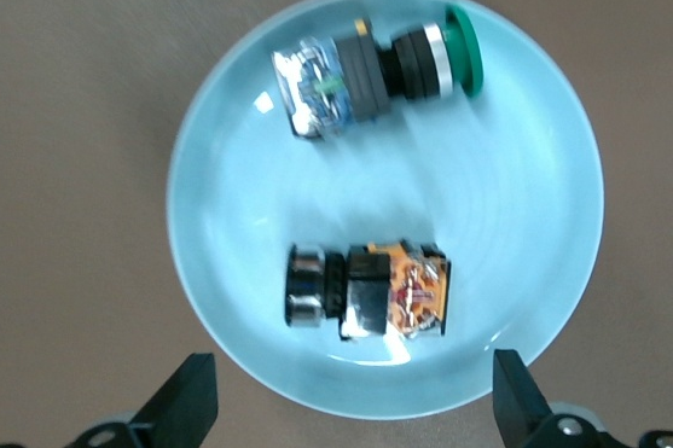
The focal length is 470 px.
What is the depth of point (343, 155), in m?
0.209
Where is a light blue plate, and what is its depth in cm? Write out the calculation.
Position in the image: (492, 175)
Edge pixels: (167, 202), (602, 202)
Apparent size = 602 - 167 = 435 px
Real size ≈ 18.4 cm
Depth = focal length × real size / apparent size = 470 × 18.4 / 435 = 19.9 cm
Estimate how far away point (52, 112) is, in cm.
20.0
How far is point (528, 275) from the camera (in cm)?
22.0
